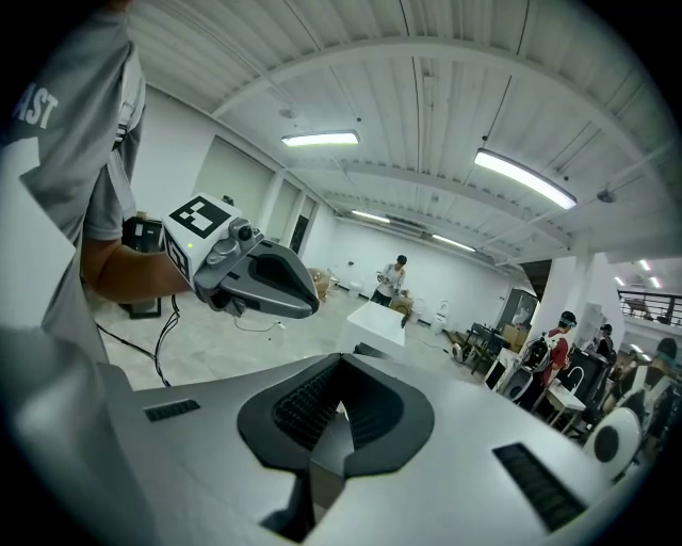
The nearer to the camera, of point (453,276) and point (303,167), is point (303,167).
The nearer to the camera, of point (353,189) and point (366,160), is point (366,160).
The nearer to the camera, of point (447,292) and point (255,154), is point (255,154).
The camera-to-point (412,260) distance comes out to 501 centimeters.
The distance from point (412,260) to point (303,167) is 415 centimeters.
